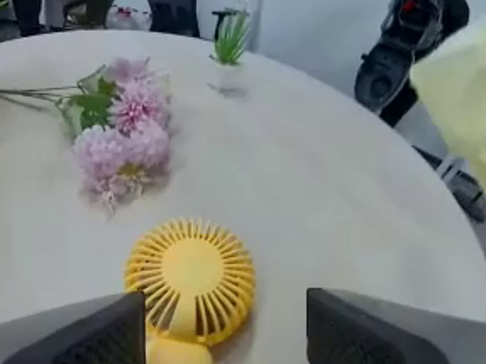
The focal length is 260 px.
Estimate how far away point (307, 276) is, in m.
0.205
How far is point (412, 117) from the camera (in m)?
2.130
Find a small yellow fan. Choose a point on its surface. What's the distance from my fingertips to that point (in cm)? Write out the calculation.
Where the fingertips would meet: pixel (241, 289), depth ≈ 11.0 cm
Small yellow fan: pixel (193, 270), depth ≈ 14.6 cm
Forward = object depth − fingertip depth = 14.6 − 11.0 = 3.6 cm
Right of the fingertips ≈ -2.6 cm
Down from the fingertips ≈ 0.5 cm
Straight-line distance = √(forward² + right² + down²) = √(3.6² + (-2.6)² + 0.5²) = 4.5 cm
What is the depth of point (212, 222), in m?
0.226
